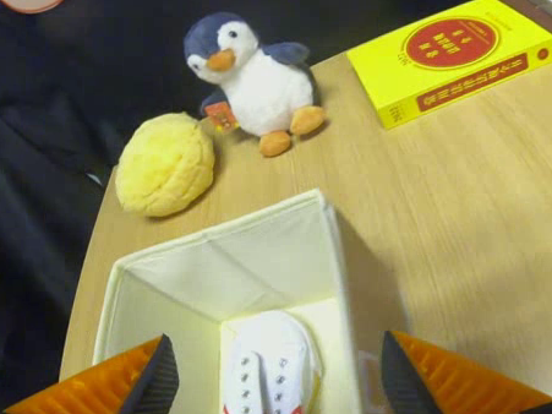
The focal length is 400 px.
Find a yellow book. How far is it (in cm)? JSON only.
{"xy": [475, 43], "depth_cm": 45.8}
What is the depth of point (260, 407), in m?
0.294
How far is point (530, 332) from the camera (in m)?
0.250
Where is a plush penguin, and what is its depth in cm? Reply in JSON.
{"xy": [263, 80], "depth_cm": 51.5}
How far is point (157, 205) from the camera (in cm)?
55.2
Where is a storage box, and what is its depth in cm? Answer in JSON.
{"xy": [285, 257], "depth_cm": 30.0}
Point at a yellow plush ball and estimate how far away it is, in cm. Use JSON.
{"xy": [170, 156], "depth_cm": 53.4}
